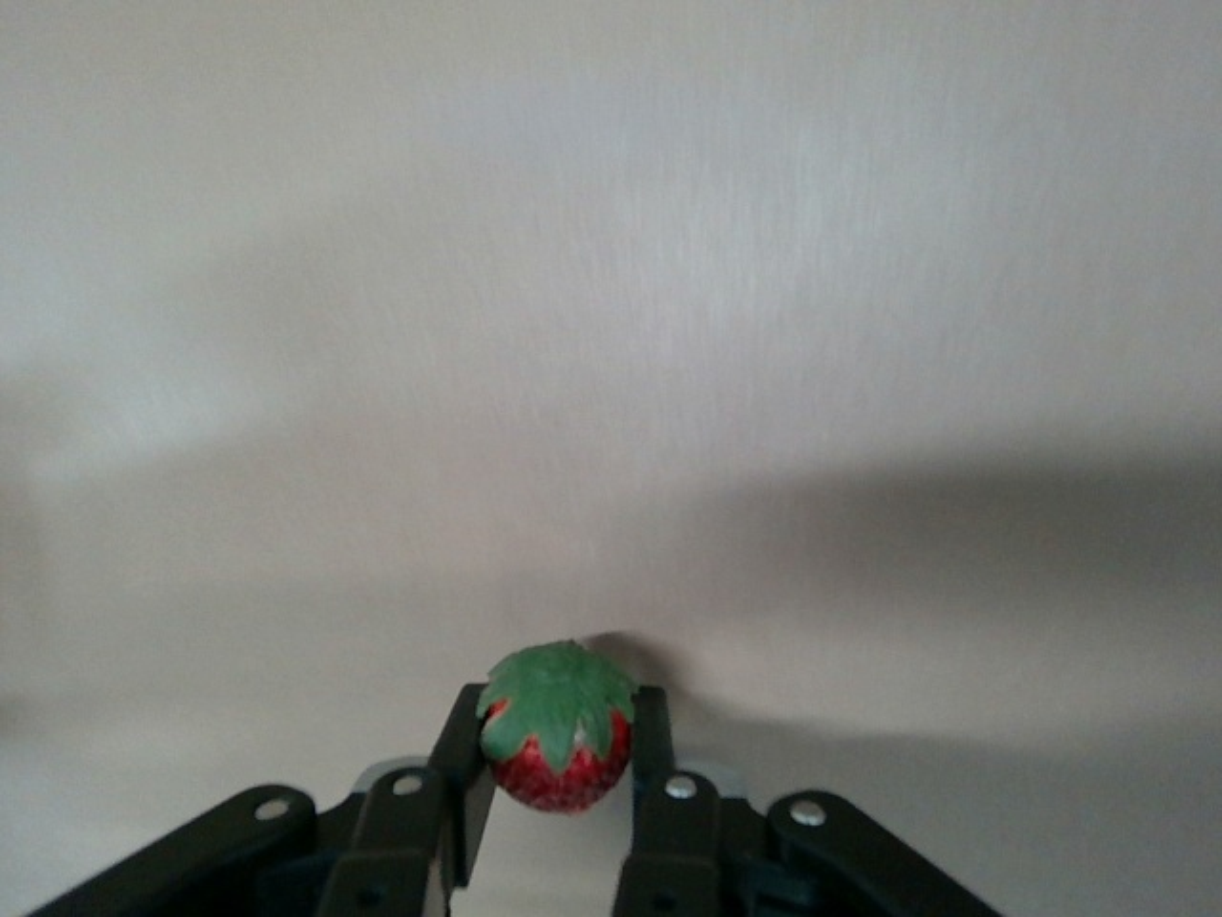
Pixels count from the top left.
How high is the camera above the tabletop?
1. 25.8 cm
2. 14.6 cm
2.

